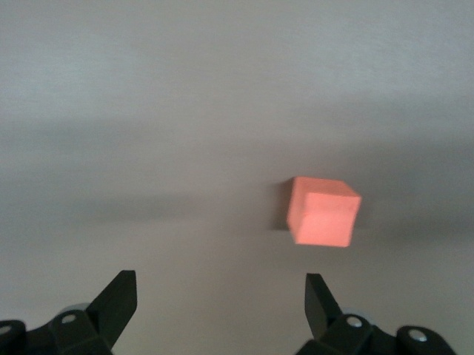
Side to side, the width of the orange block is about 3 inches.
The camera's distance to the orange block comes out to 12 inches.
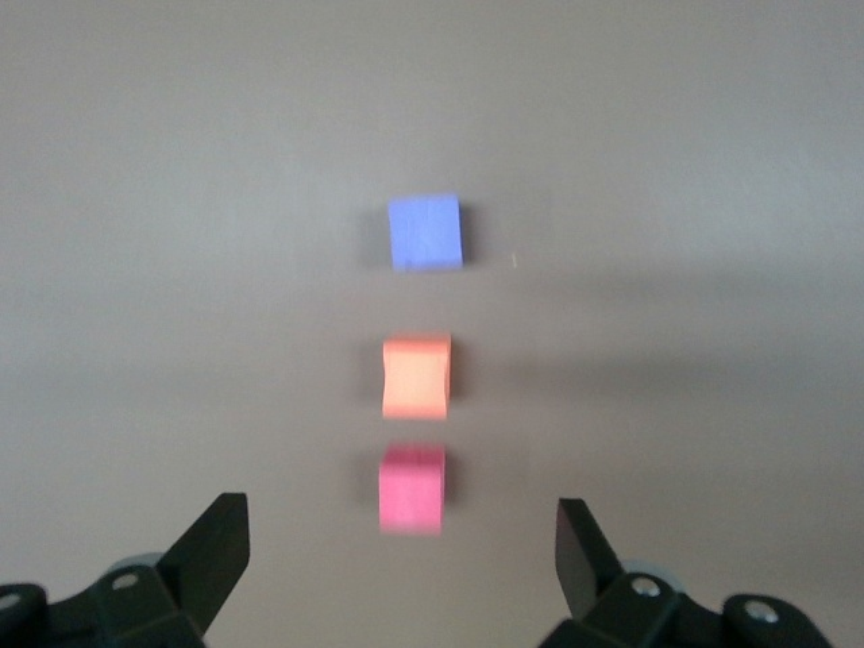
The camera's distance to the purple-blue cube seen at (424, 222) comes out to 18 inches.
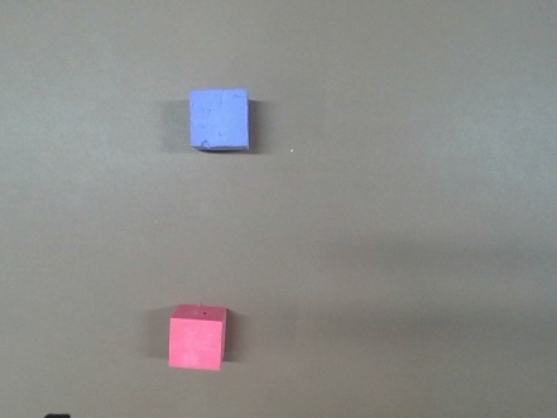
The camera's distance to the purple-blue cube seen at (220, 111) comes out to 20 inches.
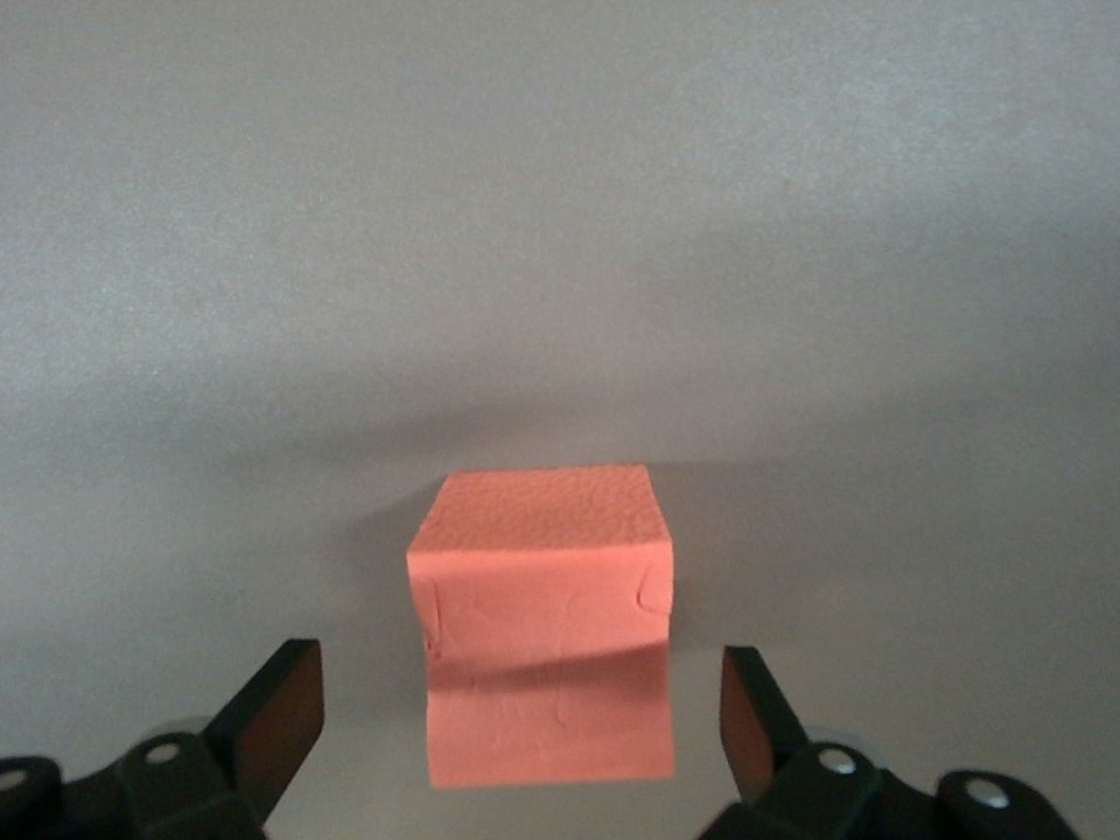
The camera's distance to the orange block comes out to 6 inches.
